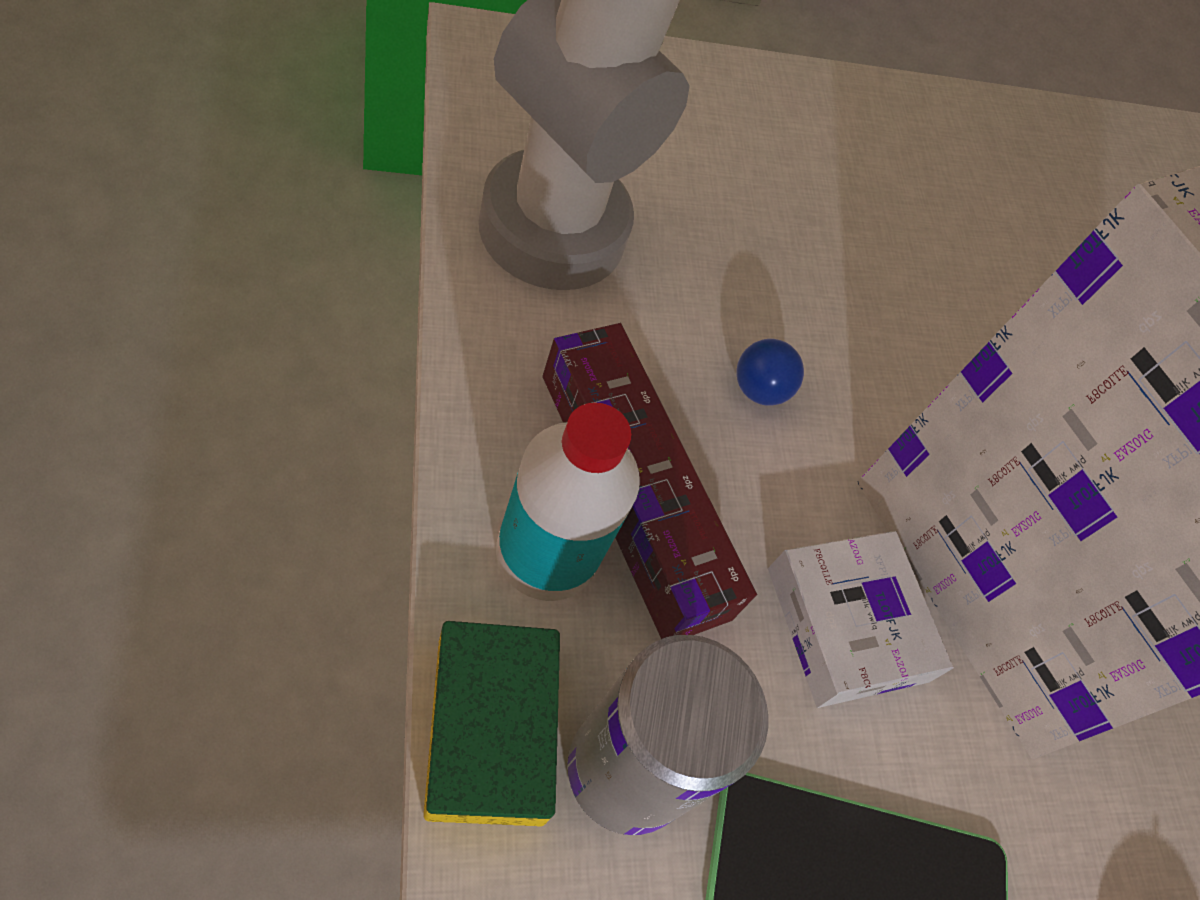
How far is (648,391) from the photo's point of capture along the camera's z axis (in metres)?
0.594

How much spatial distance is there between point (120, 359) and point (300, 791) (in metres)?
0.658

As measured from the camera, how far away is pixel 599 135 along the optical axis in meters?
0.547

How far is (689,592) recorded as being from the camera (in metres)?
0.536

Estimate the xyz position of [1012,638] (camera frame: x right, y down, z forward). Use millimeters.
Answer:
(230, 105, 564)

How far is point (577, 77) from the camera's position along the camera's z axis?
0.544 m

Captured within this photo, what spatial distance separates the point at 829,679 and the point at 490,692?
0.184m

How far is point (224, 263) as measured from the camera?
5.040 ft

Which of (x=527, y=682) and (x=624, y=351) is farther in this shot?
(x=624, y=351)

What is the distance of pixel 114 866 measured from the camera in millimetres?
1122

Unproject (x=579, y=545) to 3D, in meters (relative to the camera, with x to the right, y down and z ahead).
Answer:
(-0.010, 0.047, 0.499)

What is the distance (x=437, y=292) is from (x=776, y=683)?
31.9 centimetres

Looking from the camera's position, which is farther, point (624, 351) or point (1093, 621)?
point (624, 351)

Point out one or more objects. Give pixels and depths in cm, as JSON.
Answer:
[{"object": "box", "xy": [858, 618], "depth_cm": 56.7}]

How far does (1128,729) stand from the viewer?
603mm

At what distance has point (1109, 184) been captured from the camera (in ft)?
2.798

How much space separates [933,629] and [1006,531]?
0.235 ft
